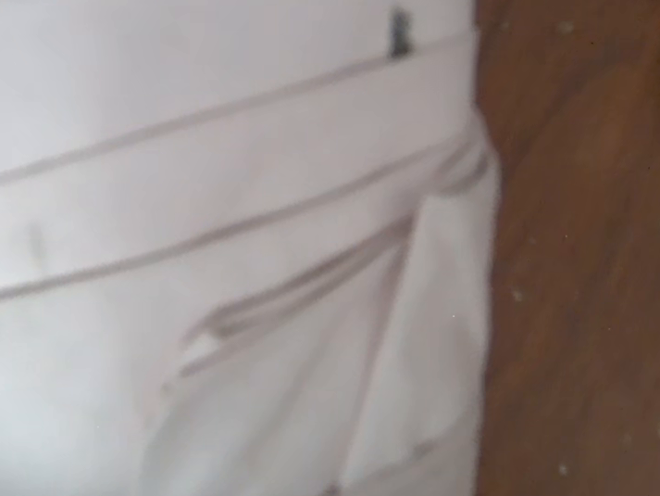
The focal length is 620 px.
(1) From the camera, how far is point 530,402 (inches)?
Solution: Roughly 3.8 in.
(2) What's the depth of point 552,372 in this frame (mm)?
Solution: Looks like 97 mm.
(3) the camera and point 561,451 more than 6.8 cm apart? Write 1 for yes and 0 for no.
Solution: 1
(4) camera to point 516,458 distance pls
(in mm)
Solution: Around 99 mm.
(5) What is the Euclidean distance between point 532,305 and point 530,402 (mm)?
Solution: Somewhere around 14 mm.
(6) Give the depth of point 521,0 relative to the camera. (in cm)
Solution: 8.3 cm, roughly.
